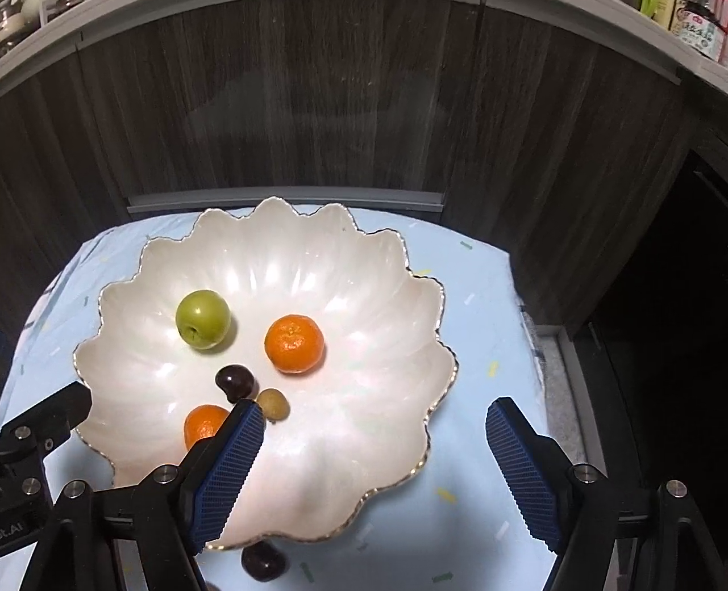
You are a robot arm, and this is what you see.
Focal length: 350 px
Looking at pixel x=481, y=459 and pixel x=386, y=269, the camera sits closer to pixel x=481, y=459.
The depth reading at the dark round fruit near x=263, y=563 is 165 mm.
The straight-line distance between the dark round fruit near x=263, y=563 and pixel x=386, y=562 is 81 mm.
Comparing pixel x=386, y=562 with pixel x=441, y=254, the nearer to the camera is pixel x=386, y=562.
